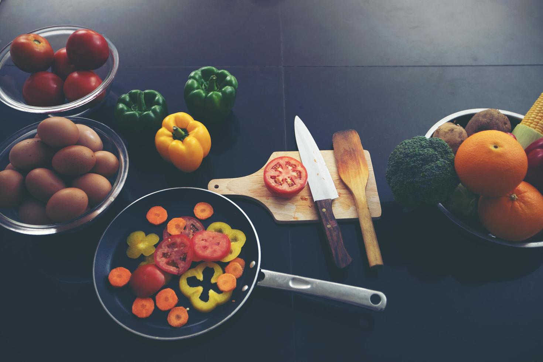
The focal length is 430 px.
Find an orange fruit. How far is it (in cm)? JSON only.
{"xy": [491, 163], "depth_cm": 52.2}
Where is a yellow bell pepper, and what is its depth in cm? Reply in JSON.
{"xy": [183, 142], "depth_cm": 64.2}
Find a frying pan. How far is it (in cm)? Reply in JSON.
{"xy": [245, 283], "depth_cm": 58.7}
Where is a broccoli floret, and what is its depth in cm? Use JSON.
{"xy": [421, 171], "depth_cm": 57.0}
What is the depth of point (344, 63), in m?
0.818
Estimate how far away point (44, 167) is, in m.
0.573
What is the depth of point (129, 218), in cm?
62.1
